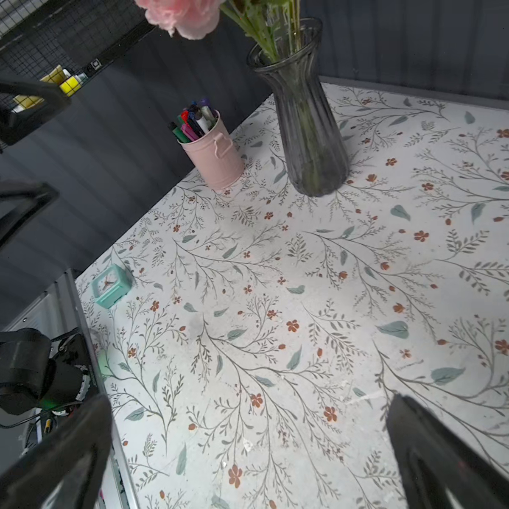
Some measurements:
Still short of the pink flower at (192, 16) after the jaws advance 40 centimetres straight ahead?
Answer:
nope
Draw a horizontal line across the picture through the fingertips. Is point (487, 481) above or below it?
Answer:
In the picture, point (487, 481) is below the fingertips.
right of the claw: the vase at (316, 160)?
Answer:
yep
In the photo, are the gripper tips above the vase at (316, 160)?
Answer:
Nope.
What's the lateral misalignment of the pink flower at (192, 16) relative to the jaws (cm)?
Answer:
About 4.6 centimetres to the left.
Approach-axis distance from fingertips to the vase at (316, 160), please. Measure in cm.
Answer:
38.1 centimetres ahead.
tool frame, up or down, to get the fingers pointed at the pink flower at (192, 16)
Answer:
Shift up.
